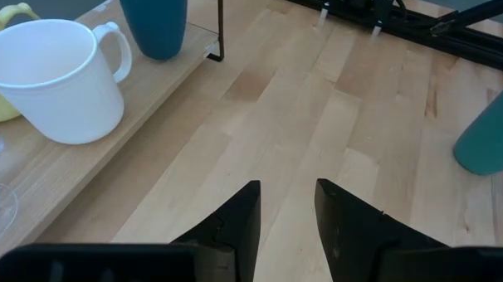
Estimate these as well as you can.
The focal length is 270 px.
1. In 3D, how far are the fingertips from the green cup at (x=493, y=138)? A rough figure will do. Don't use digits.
Three hundred thirty-five millimetres
